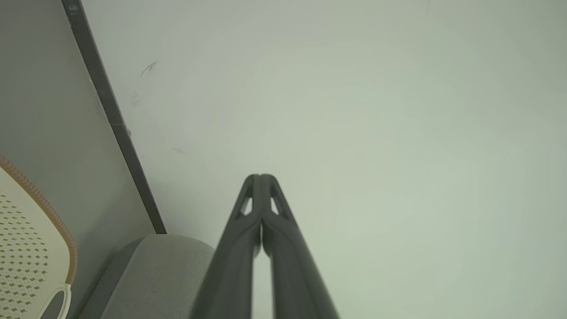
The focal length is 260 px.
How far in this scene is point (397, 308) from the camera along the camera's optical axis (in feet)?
4.286

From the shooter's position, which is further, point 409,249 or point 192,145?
point 409,249

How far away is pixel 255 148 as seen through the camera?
808 mm

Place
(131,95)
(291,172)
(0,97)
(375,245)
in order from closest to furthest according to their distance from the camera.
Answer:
(0,97) → (131,95) → (291,172) → (375,245)

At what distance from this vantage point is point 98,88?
0.677 metres

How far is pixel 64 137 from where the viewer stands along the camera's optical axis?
58.4cm

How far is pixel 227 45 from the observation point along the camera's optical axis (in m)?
0.637

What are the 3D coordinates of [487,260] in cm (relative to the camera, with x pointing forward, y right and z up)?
(110.3, 85.1, -42.0)

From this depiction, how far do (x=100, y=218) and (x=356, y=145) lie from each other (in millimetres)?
818

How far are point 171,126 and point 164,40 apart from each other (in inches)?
9.99

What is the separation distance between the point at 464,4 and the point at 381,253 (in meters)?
0.900

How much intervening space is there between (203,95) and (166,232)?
2.048 ft

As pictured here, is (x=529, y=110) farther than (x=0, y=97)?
Yes

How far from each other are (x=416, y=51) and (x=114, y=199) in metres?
0.996

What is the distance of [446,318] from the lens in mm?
1347

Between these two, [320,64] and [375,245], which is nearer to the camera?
[320,64]

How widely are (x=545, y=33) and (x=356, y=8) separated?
48.9 centimetres

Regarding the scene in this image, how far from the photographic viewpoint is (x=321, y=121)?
76.1cm

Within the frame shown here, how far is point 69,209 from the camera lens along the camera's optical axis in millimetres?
609

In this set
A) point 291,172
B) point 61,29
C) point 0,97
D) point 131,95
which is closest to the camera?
point 0,97

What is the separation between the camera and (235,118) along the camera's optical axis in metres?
0.751

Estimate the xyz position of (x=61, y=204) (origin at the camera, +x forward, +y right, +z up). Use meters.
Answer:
(0.587, -0.553, -0.115)

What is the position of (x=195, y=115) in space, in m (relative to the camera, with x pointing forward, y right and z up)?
(0.741, -0.262, 0.130)
